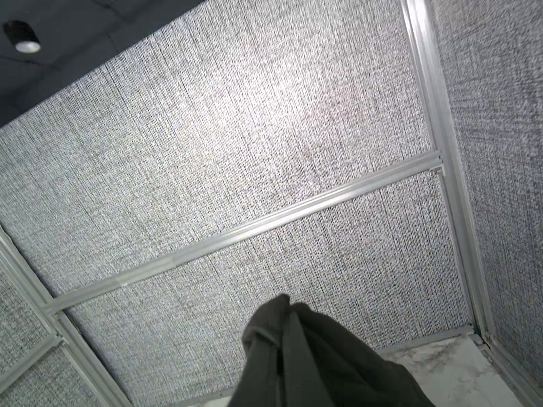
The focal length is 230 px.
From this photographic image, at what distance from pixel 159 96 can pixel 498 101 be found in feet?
2.175

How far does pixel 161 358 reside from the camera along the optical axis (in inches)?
32.70

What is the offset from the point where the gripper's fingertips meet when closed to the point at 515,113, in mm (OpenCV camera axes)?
(355, -171, 218)

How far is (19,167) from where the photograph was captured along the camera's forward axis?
0.652 metres

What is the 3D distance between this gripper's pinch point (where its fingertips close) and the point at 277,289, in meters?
0.625

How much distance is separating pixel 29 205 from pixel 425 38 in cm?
108.6

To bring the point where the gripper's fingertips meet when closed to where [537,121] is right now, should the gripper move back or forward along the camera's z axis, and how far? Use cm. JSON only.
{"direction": "forward", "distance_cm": 19.4}

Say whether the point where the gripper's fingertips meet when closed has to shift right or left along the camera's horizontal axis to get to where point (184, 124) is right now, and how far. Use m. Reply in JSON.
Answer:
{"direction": "left", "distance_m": 0.215}

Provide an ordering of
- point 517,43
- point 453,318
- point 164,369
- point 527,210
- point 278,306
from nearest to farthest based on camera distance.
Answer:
point 278,306
point 517,43
point 527,210
point 453,318
point 164,369

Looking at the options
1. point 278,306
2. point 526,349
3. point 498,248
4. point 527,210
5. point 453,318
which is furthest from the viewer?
point 453,318

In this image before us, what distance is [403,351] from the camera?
63.4 centimetres

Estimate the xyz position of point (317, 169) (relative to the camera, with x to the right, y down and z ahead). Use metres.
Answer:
(0.115, -0.081, 0.557)

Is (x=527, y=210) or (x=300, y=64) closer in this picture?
(x=527, y=210)

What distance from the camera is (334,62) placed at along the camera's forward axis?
481 mm

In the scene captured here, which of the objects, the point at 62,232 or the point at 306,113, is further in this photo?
the point at 62,232

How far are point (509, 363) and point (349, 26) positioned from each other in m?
0.812

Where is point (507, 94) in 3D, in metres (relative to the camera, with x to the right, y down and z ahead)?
(0.350, -0.151, 0.317)

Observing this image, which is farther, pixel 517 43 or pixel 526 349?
pixel 526 349

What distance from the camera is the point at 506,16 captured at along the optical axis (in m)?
0.278

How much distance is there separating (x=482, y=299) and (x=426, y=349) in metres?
0.188

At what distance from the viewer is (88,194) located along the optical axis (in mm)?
655

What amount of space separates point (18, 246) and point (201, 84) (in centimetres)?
75.4

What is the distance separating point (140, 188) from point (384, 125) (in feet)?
2.096

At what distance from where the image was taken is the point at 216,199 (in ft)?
2.025

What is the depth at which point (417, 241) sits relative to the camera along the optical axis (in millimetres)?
585

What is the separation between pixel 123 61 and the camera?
53.4 cm

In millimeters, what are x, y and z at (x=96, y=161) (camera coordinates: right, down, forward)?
(-462, -104, 622)
